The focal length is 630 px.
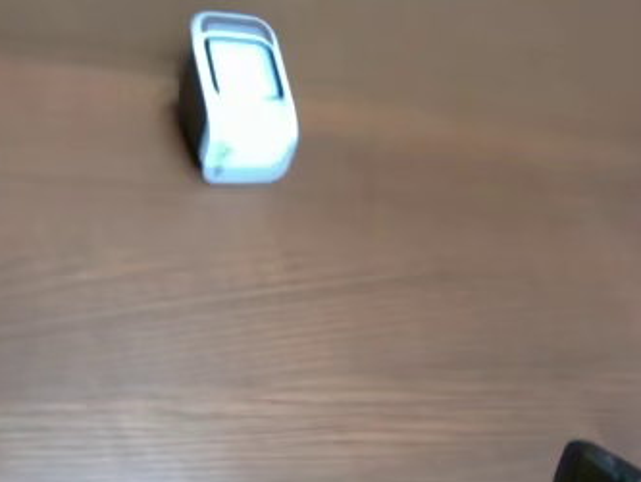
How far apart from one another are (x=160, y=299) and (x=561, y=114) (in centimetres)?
66.8

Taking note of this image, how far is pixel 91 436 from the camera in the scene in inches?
14.37

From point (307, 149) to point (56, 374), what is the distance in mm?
366

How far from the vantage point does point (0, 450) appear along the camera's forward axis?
336 millimetres

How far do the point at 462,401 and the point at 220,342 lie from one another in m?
0.202

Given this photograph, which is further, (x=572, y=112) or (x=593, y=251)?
(x=572, y=112)

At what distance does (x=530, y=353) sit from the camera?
59.3 centimetres

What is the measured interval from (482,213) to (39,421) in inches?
20.21

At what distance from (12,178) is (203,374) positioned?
221mm

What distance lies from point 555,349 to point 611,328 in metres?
0.095

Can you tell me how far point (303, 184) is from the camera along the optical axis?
0.618 metres

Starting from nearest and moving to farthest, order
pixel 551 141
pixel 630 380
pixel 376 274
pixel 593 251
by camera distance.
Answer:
pixel 376 274 → pixel 630 380 → pixel 593 251 → pixel 551 141

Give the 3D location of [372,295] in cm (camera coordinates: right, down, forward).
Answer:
(4.3, 4.8, 55.5)

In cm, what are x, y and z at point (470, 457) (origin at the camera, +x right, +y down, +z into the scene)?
(10.9, 16.1, 48.5)

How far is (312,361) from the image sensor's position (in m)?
0.480

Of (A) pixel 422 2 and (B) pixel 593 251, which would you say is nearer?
(A) pixel 422 2

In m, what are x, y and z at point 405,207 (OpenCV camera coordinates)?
(0.083, -0.034, 0.663)

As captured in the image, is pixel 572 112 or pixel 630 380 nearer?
pixel 630 380

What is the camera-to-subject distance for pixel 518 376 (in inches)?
22.27

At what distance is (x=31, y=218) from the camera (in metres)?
0.450

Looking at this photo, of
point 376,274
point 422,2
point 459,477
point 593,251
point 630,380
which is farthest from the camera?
point 593,251

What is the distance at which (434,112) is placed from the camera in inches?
32.42

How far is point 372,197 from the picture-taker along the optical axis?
0.650 meters
